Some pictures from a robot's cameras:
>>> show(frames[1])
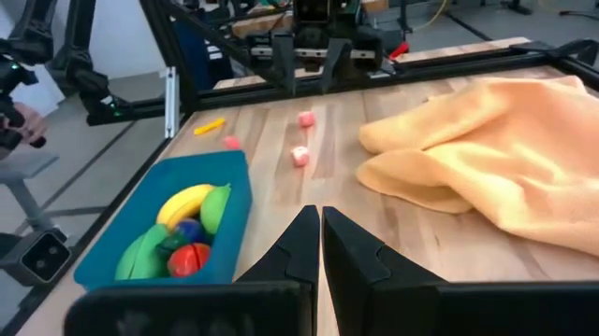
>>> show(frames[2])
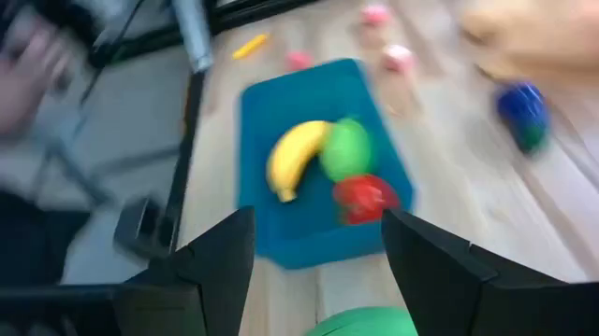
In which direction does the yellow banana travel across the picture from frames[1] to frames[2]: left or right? Right.
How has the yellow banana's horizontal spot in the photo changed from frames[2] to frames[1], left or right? Left.
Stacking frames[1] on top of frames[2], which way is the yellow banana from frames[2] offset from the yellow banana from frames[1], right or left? Right.
